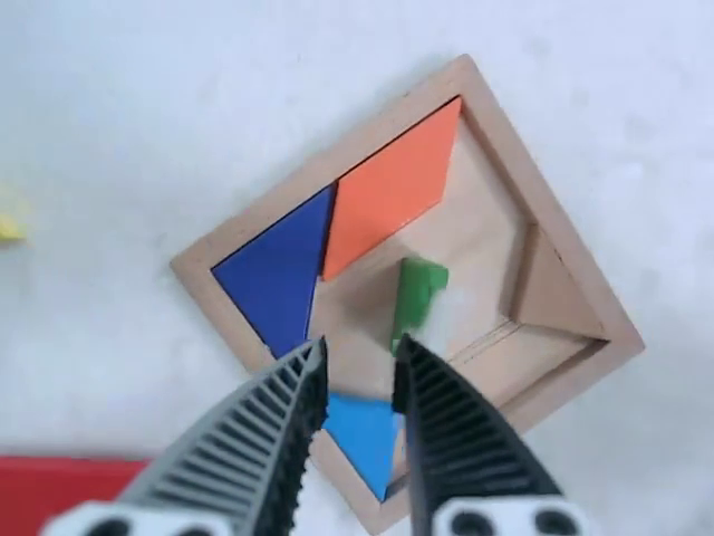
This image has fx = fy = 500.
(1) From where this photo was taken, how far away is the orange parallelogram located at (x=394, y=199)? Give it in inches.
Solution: 6.8 inches.
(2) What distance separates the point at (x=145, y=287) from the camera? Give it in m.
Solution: 0.176 metres.
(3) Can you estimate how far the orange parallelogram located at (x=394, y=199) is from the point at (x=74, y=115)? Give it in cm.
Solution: 11.2 centimetres.
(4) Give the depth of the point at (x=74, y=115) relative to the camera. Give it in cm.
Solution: 17.0 centimetres.
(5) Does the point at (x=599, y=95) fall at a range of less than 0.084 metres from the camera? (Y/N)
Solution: N.
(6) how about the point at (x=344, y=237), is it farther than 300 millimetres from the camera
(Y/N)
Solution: N.
